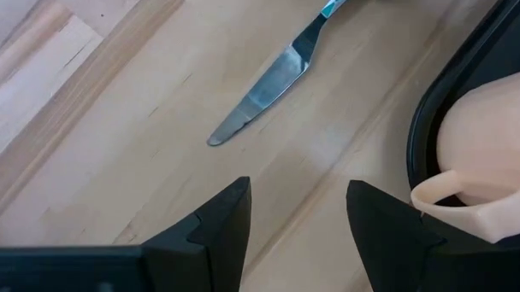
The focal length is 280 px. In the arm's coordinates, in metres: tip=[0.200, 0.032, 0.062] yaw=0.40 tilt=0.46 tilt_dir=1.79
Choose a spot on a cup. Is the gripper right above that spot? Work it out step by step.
Cup: at (494, 165)
Going straight down, the gripper lands at: (281, 182)
Gap right in the picture ≈ 0.093 m
Gap up in the picture ≈ 0.010 m
Picture right, in the arm's axes = (cos(yaw), sin(yaw)) = (cos(0.40), sin(0.40)) = (0.921, 0.389)
Picture up, in the arm's axes = (-sin(yaw), cos(yaw)) = (-0.389, 0.921)
Move = gap right * picture right + gap up * picture up = 0.093 * (0.921, 0.389) + 0.010 * (-0.389, 0.921) = (0.082, 0.045) m
New position = tip + move = (0.200, 0.032) + (0.082, 0.045) = (0.282, 0.077) m
Length of the move = sqrt(0.082^2 + 0.045^2) = 0.094 m
Lined up (within 0.02 m)? 0.094 >= 0.02, so no
